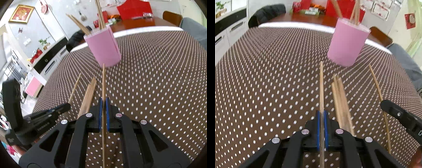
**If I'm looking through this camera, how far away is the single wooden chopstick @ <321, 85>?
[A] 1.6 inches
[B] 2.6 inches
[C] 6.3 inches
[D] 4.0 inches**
[C] 6.3 inches

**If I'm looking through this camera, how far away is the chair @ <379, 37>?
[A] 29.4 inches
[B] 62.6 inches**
[A] 29.4 inches

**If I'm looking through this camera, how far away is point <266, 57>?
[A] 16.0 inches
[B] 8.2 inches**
[B] 8.2 inches

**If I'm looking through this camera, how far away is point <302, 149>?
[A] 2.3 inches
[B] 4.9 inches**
[A] 2.3 inches

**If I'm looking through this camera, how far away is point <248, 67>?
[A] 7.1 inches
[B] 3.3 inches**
[A] 7.1 inches

